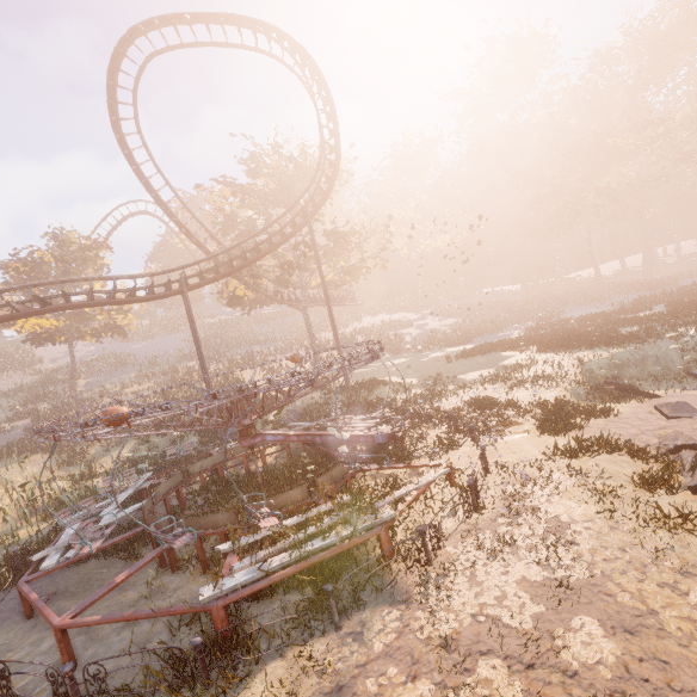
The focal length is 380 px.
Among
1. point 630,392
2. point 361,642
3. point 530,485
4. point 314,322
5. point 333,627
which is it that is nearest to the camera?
point 361,642

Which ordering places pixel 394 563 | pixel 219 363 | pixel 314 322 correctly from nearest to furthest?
pixel 394 563 < pixel 219 363 < pixel 314 322

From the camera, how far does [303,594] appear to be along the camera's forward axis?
6.85 metres

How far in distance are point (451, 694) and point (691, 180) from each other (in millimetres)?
92320

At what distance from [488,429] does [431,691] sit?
9685 millimetres

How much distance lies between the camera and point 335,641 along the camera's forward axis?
584cm

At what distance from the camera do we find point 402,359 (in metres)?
34.8

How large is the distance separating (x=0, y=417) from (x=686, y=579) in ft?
157

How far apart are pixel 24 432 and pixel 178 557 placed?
3016 centimetres

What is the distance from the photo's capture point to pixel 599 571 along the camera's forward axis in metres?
5.90

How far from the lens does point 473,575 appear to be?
6474 mm

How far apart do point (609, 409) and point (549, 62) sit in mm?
65189

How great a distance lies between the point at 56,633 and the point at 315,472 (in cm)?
673

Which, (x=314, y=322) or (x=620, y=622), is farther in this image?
(x=314, y=322)

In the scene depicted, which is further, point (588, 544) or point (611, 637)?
point (588, 544)

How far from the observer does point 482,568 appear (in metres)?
6.54

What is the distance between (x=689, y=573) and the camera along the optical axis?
18.9 feet

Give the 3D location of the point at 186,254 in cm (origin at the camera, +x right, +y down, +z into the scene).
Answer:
(-3152, -1824, 7620)

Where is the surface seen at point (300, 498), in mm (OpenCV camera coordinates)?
(-1188, 3748, 9533)

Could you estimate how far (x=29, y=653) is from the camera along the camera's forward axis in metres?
7.80

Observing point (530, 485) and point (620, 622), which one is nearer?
point (620, 622)

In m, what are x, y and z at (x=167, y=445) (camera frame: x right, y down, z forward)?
(-11.08, 6.02, 23.87)

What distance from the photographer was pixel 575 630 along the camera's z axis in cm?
496
